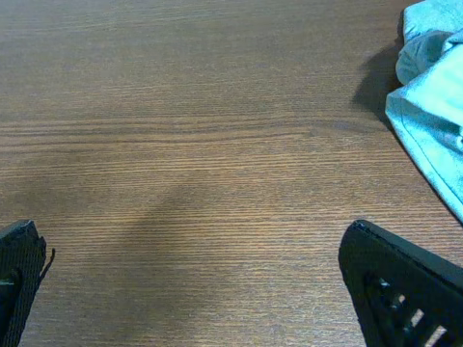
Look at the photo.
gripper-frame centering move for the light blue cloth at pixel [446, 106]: 18 centimeters right / 2 centimeters up
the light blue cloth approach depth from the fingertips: 15 centimeters
